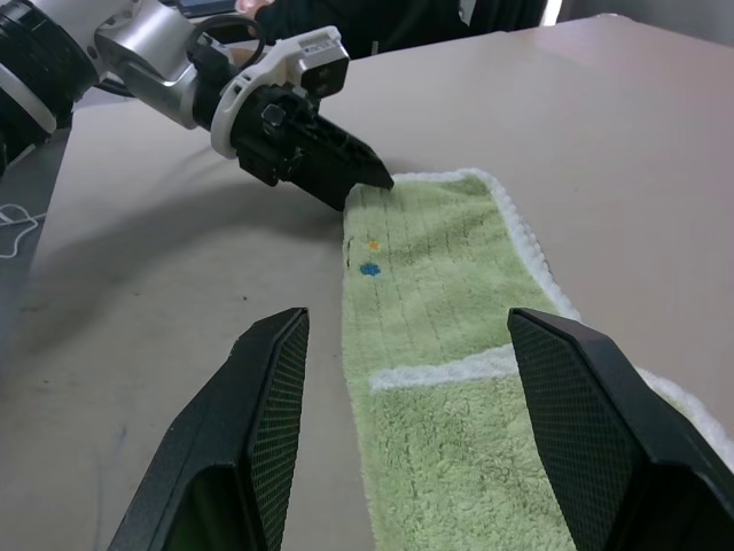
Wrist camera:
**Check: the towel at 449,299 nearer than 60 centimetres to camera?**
yes

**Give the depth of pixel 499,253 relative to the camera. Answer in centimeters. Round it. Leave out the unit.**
28

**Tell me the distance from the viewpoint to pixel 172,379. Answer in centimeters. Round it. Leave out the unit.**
23

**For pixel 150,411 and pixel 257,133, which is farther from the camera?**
pixel 257,133

